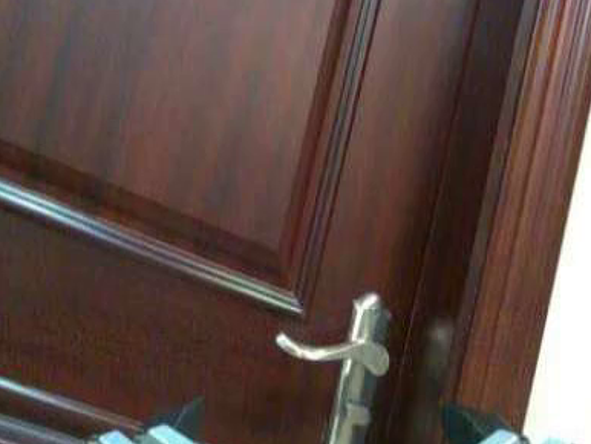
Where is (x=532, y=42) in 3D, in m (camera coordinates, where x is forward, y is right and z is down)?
(0.481, 0.227, -0.130)

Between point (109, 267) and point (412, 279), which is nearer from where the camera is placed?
point (109, 267)

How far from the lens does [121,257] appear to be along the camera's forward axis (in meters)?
0.501

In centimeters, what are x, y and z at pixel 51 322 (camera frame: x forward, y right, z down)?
(48.8, -24.1, 7.4)

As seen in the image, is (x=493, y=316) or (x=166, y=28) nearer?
(x=493, y=316)

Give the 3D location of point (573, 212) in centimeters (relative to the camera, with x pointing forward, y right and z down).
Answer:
(49.2, 27.6, -0.8)

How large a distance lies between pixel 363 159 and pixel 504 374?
0.725 ft

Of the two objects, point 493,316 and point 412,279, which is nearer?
point 493,316

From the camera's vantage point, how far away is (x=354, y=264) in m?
0.551

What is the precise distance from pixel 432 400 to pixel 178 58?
36.5 centimetres

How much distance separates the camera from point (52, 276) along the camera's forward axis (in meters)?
0.489

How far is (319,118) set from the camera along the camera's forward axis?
0.549 m

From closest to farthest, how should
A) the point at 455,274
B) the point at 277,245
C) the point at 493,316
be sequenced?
the point at 493,316 → the point at 455,274 → the point at 277,245

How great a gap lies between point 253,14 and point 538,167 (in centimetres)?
31.0

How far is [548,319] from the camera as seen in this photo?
48.4 centimetres

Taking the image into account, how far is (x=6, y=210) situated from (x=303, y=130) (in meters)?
0.303

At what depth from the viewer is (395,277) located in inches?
22.00

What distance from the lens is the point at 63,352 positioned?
0.489 meters

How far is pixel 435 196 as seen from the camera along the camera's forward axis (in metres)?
0.564

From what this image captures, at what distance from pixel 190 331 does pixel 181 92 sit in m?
0.186

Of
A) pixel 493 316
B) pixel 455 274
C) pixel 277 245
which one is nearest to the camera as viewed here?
pixel 493 316

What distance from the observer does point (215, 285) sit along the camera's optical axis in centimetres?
51.6

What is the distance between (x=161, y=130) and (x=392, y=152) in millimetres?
252
